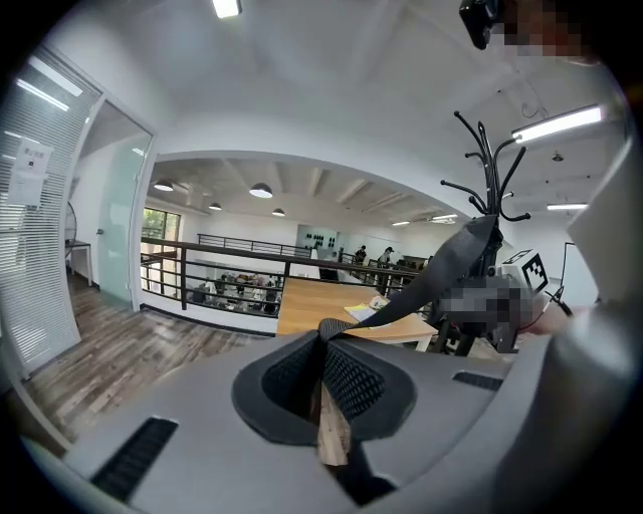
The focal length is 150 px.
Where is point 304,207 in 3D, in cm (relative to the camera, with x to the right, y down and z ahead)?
(-50.7, -201.4, 585.7)

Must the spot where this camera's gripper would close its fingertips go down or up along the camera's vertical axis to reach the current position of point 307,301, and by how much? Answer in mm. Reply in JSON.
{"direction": "down", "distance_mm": 250}

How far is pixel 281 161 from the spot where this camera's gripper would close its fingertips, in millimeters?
2004

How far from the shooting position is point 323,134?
5.042 feet

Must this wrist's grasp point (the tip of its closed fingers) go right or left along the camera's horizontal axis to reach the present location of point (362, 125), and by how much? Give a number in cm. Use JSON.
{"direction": "right", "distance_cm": 57.8}

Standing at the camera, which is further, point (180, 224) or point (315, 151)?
point (180, 224)

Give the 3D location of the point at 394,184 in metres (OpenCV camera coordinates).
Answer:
(1.016, -0.975, 1.766)

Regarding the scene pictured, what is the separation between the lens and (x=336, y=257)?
6.73 meters

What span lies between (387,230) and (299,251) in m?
3.89

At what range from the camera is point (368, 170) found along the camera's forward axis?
1.65 metres

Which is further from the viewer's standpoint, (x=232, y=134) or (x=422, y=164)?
(x=422, y=164)

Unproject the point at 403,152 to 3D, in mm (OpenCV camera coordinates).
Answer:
(1190, -1470, 1686)

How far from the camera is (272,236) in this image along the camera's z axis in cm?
627.9

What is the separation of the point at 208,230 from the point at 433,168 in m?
7.74

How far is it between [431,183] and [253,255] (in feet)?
8.67

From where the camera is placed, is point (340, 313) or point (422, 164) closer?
point (340, 313)

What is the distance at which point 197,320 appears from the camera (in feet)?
4.89

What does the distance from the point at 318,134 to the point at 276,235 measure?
200.73 inches

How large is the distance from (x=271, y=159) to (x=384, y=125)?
161.0 centimetres

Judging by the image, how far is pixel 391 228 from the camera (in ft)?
19.78

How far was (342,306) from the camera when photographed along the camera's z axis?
1014 millimetres

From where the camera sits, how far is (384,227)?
6.02 m

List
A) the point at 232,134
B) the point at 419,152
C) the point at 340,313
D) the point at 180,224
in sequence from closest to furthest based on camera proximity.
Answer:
the point at 340,313
the point at 232,134
the point at 419,152
the point at 180,224

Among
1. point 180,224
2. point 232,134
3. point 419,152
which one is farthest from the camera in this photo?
point 180,224

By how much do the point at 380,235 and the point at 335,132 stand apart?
515.4cm

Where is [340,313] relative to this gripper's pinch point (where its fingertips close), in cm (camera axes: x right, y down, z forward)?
(13.1, 29.6, 79.1)

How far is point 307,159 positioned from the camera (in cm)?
155.6
